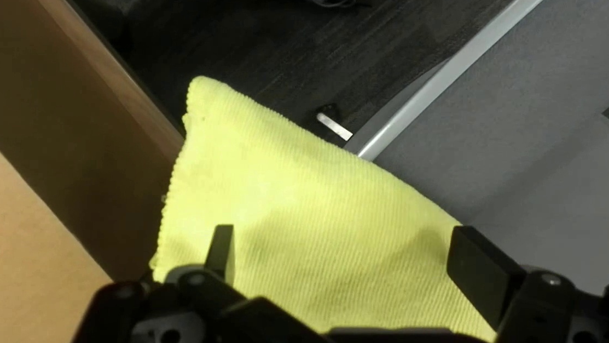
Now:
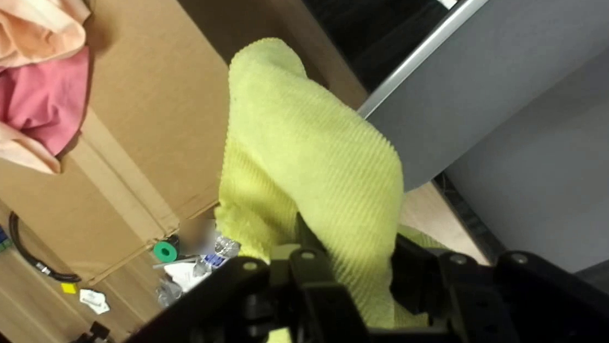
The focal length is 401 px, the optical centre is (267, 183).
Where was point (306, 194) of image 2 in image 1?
moved
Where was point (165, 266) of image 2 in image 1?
out of view
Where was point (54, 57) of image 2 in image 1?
out of view
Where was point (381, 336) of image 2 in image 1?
on the gripper
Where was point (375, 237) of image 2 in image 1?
moved
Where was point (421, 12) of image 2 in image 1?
hidden
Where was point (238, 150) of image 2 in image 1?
moved
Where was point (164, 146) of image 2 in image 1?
[8, 338]
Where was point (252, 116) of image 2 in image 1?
moved
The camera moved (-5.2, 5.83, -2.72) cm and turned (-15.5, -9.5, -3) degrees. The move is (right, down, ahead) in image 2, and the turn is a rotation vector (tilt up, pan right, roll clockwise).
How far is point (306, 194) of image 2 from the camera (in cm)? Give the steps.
Match in image 1: it moved, so can't triangulate
Estimated depth ≈ 14.5 cm
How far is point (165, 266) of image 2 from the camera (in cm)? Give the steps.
Match in image 1: out of view, so can't triangulate
Estimated depth ≈ 84.9 cm
